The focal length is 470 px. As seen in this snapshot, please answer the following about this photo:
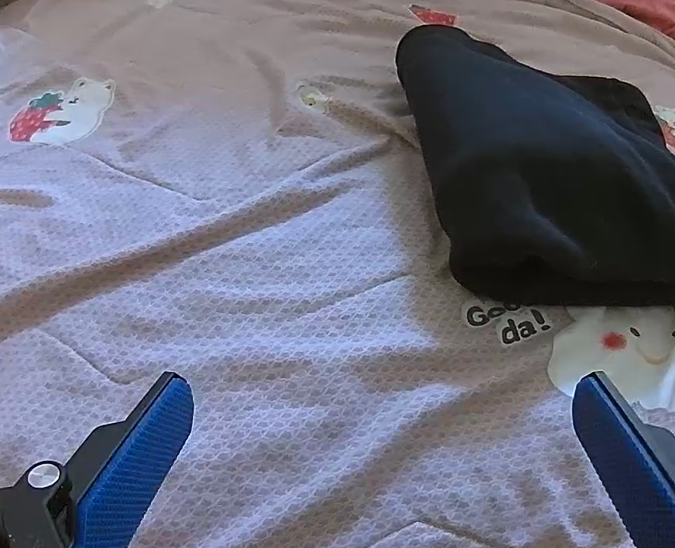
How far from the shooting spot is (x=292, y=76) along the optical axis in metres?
0.353

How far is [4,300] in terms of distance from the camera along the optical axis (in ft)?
0.631

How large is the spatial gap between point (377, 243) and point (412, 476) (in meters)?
0.122

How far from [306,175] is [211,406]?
14.4cm

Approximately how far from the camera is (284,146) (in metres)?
0.295

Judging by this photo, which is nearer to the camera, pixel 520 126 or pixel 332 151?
pixel 520 126

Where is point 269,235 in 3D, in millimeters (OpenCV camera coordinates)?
(-35, -20, 241)

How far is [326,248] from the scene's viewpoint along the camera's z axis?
241mm

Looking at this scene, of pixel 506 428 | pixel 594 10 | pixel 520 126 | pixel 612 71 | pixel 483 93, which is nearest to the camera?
pixel 506 428

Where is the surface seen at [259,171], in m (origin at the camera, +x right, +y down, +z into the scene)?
(-0.048, -0.061, 0.278)

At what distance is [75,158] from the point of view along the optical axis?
0.910 ft

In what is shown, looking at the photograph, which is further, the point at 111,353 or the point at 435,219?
the point at 435,219

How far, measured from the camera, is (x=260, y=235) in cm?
24.1

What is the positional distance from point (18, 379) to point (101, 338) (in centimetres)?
4.6

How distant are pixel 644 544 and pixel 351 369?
0.459 ft

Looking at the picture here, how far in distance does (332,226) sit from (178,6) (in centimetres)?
37.0

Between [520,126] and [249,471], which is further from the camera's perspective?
[520,126]

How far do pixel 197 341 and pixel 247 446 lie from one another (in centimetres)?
5.3

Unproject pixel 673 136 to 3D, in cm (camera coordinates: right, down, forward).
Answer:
(33.7, -13.7, 37.1)

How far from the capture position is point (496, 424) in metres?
0.184

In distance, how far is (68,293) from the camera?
0.202 meters

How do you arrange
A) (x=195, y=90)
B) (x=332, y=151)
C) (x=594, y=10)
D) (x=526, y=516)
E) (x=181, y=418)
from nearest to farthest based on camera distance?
(x=181, y=418)
(x=526, y=516)
(x=332, y=151)
(x=195, y=90)
(x=594, y=10)

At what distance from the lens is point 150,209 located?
0.821 ft
